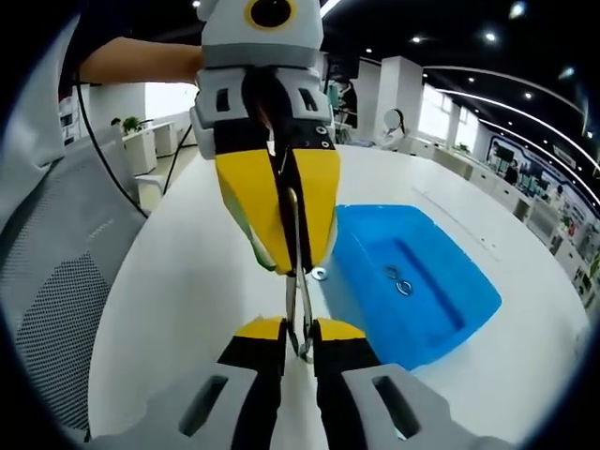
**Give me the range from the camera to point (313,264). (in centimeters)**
About 6.9 centimeters.

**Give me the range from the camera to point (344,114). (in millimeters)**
About 2160 millimeters.

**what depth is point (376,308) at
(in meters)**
About 0.137 meters.

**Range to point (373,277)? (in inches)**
About 5.6 inches.

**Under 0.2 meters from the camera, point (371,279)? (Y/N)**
Y.

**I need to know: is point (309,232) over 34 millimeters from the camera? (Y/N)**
Y.

